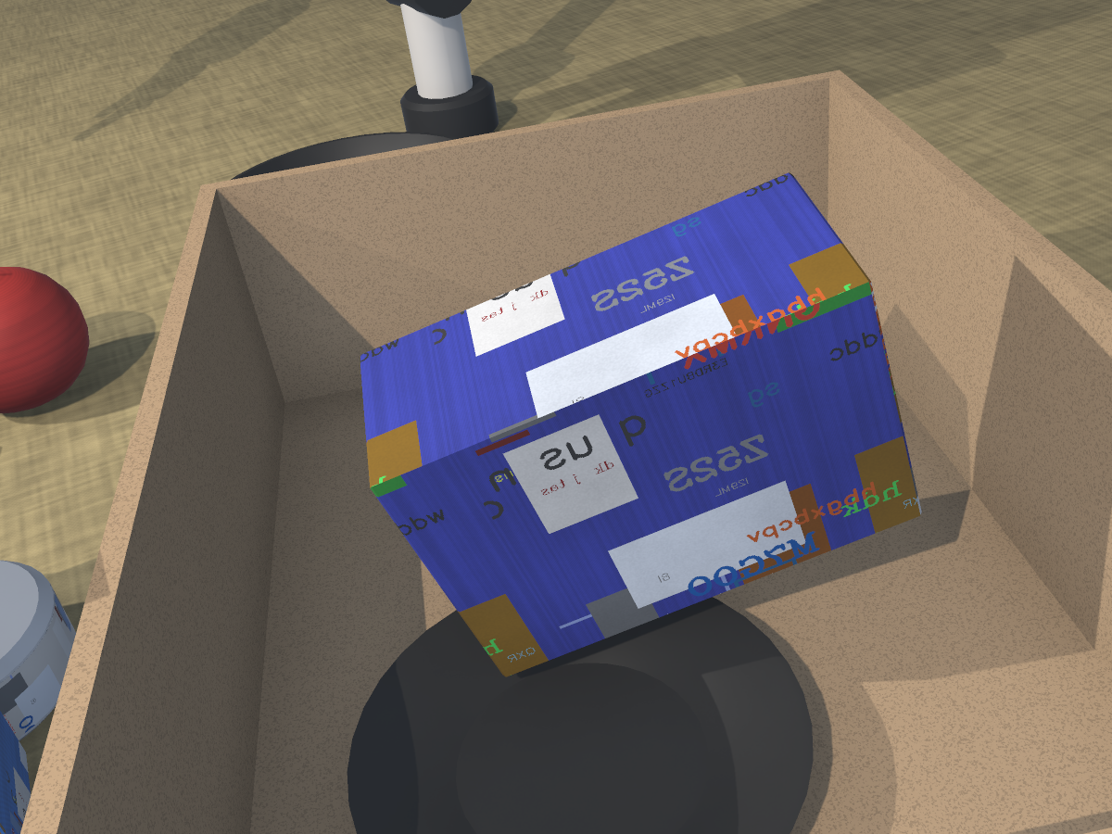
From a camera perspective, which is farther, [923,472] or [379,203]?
[379,203]

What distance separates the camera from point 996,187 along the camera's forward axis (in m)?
0.67

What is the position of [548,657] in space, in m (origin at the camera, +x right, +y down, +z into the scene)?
(-0.003, 0.081, 0.379)

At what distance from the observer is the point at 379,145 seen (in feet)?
2.41

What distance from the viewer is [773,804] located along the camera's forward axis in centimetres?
32.5

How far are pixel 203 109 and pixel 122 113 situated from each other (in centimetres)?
8.2

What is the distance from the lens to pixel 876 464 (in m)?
0.35

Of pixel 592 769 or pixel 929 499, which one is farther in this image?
pixel 929 499

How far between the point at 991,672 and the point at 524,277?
0.28 metres

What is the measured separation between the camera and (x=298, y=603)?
44.3 centimetres

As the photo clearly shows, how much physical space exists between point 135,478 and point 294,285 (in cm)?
22.5

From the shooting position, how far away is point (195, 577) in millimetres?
353

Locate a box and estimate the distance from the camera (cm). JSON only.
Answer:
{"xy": [642, 427], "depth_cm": 32.0}

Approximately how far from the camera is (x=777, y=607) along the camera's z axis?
0.41 m

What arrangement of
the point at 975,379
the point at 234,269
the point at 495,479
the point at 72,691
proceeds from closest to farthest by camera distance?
the point at 72,691
the point at 495,479
the point at 975,379
the point at 234,269

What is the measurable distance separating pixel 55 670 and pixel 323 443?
16.3cm

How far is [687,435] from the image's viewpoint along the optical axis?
0.33 meters

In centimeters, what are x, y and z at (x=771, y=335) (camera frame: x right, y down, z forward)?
(5.9, -2.2, 30.8)
